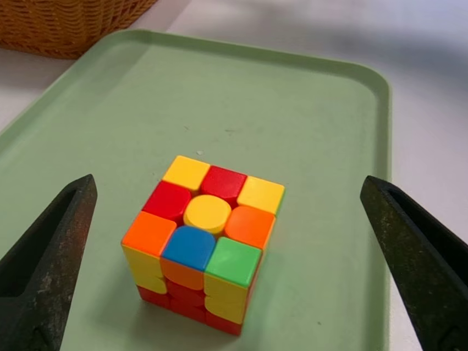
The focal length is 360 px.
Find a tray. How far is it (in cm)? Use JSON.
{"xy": [124, 110], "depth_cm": 28.7}
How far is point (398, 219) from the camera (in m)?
0.10
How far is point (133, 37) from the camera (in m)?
0.35
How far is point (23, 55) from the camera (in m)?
0.36
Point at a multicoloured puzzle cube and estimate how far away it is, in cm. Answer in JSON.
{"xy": [203, 242], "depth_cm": 14.4}
